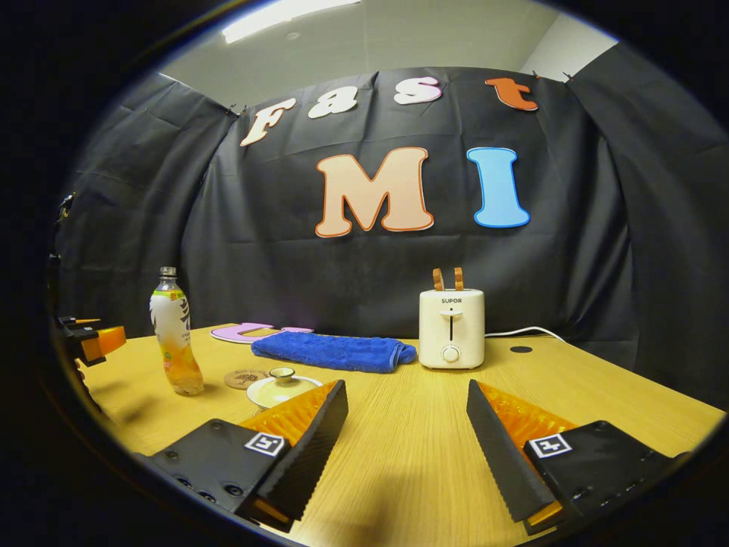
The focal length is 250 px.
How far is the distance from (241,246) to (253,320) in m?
0.37

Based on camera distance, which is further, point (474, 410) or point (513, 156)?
point (513, 156)

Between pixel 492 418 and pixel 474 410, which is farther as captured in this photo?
pixel 474 410

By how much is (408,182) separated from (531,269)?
1.665ft

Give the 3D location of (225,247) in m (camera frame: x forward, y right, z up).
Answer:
(1.021, -0.672, 0.141)

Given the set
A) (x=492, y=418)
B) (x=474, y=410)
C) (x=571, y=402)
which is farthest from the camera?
(x=571, y=402)

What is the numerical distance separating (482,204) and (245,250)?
3.144 ft

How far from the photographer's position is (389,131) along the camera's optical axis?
763 millimetres

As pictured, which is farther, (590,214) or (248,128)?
(248,128)

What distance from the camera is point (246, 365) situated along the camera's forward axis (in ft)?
1.51

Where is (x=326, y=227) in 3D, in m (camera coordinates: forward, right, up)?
(0.835, -0.136, 0.181)

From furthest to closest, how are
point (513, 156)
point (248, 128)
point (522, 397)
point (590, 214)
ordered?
point (248, 128) → point (513, 156) → point (590, 214) → point (522, 397)

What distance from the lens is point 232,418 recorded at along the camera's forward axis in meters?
0.24

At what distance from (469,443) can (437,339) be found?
25.9 centimetres

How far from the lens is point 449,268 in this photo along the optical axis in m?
0.71

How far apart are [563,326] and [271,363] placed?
84.7 centimetres

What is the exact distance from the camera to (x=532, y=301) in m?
0.61

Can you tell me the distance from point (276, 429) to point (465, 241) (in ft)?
2.40

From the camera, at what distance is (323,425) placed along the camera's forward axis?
0.10m

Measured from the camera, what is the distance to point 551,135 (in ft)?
1.77

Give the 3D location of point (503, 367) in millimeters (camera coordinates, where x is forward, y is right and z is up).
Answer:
(399, 274, -219)

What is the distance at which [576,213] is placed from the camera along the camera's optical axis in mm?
522

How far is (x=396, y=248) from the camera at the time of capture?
2.505 feet
